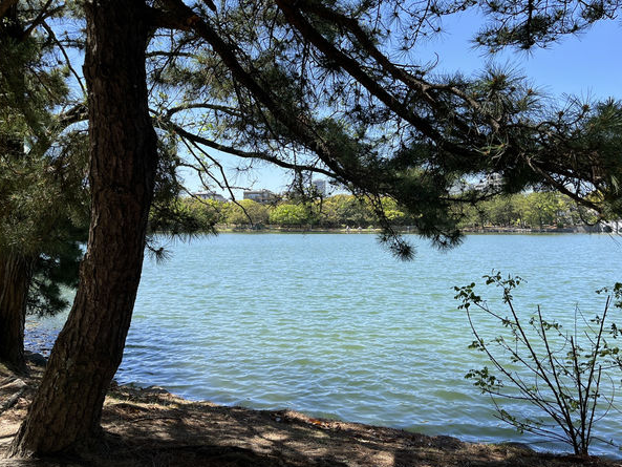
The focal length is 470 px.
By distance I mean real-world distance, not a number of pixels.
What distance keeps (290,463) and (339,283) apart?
1475cm

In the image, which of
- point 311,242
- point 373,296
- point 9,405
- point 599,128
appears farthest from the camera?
point 311,242

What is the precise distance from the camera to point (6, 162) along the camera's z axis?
3.30 metres

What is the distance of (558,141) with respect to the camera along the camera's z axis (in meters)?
2.06

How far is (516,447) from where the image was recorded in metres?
4.03

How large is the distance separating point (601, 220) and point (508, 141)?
0.51 meters

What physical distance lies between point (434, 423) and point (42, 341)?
695 cm

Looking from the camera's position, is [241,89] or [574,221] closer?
[574,221]

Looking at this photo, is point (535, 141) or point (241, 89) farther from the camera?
point (241, 89)

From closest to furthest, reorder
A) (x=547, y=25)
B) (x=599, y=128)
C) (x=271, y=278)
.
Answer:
(x=599, y=128)
(x=547, y=25)
(x=271, y=278)

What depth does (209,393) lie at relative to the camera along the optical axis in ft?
19.5

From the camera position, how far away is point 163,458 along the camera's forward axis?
2376 mm

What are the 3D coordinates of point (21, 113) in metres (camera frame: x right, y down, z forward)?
(-1.94, -0.80, 3.12)

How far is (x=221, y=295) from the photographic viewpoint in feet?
47.9

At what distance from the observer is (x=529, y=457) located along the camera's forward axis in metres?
3.50

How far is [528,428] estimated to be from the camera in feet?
12.5

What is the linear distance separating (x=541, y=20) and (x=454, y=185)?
3.58ft

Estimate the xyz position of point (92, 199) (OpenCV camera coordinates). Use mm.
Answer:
(-1028, -158, 2206)

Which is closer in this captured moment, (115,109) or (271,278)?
(115,109)

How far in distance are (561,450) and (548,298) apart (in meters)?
9.96

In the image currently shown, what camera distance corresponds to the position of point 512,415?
17.2 ft

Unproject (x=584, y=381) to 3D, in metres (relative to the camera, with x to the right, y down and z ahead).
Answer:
(3.49, 1.88, 6.10)

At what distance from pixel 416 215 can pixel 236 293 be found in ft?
39.8
